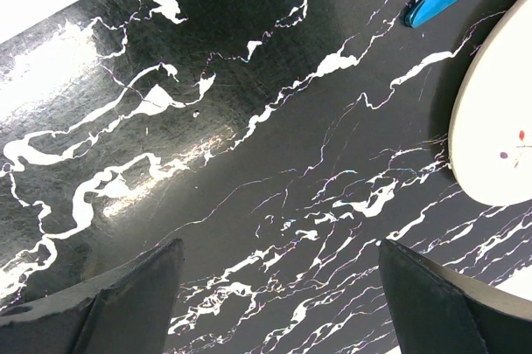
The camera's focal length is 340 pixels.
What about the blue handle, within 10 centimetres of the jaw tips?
No.
